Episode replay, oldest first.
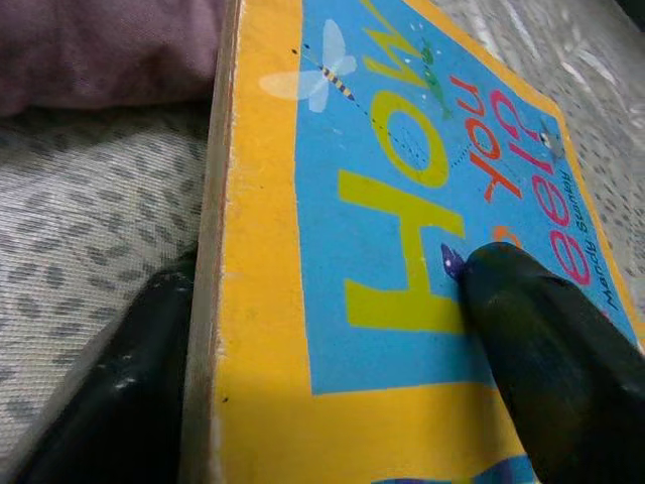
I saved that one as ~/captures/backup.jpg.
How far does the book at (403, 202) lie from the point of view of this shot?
101 millimetres
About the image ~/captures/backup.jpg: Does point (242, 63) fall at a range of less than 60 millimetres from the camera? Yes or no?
No
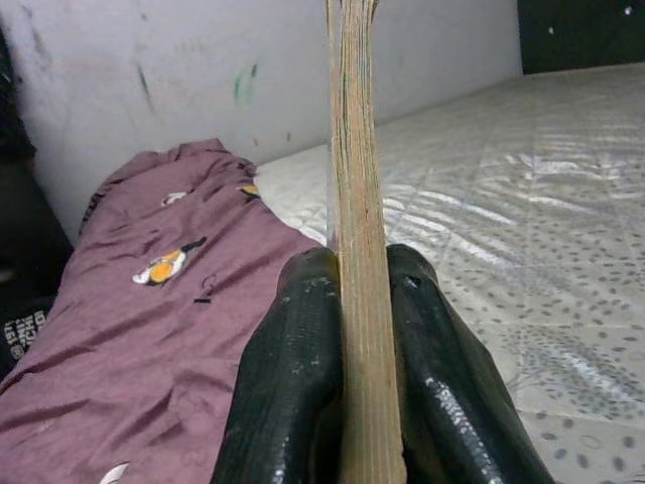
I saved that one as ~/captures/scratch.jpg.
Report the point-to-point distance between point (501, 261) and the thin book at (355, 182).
423 millimetres
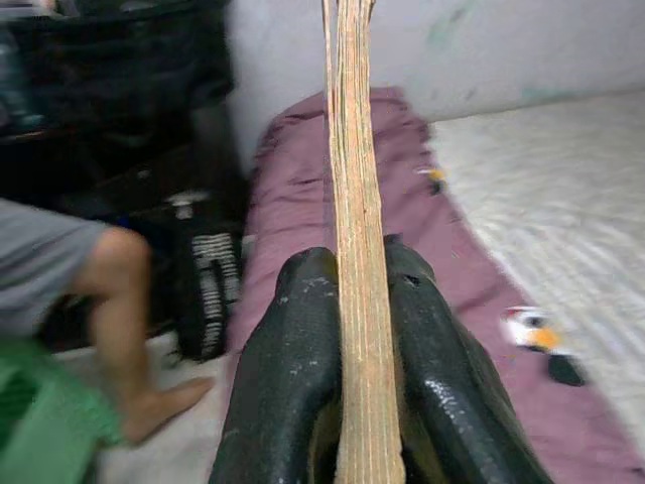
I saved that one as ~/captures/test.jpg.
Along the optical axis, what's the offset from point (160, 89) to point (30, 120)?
144 millimetres
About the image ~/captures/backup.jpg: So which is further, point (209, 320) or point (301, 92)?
Point (301, 92)
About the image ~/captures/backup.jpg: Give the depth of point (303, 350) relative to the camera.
69 millimetres
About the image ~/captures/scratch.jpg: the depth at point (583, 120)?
875 millimetres
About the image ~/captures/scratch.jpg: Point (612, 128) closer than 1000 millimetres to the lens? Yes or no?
Yes
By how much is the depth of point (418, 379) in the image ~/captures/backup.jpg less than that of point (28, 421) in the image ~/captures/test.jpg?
682 millimetres
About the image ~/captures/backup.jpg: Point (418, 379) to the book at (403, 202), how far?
42 millimetres
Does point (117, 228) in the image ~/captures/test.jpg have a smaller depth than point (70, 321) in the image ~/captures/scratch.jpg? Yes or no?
No
